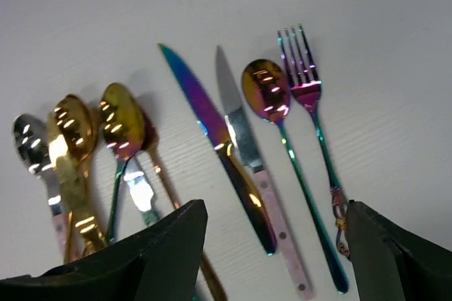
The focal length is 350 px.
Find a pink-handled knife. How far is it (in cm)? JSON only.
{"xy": [235, 116], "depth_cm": 30.7}
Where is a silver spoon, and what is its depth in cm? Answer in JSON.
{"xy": [29, 130], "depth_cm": 30.6}
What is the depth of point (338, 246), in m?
0.292
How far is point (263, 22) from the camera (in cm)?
31.0
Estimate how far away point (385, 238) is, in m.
0.095
